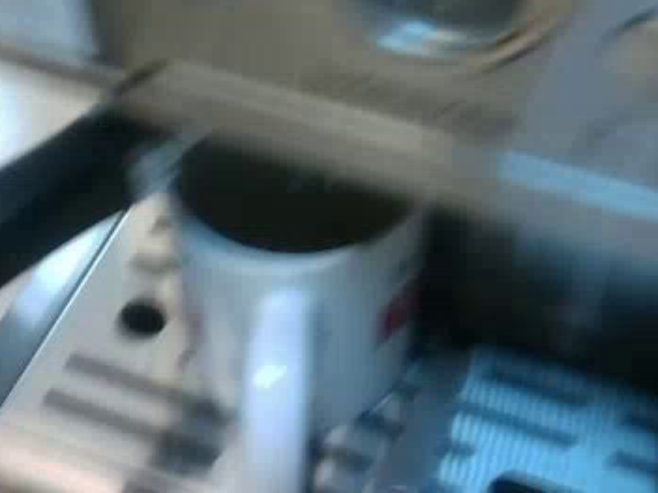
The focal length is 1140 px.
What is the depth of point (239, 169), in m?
0.329
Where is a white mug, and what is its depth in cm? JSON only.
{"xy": [299, 267], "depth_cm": 31.5}
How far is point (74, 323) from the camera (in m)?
0.414
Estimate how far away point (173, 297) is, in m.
0.420
